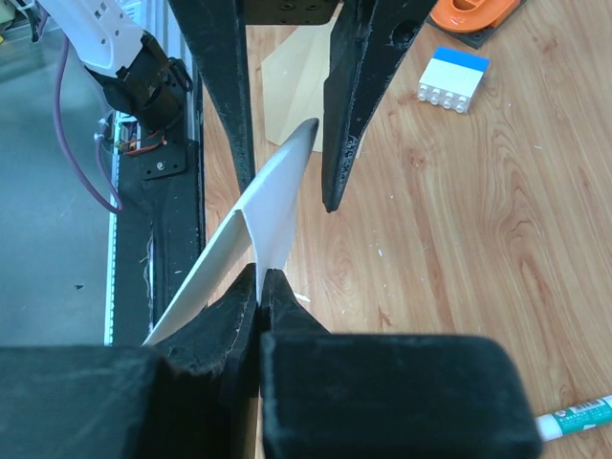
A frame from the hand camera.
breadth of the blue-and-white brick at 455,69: 65 millimeters.
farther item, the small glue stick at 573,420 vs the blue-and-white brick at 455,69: The blue-and-white brick.
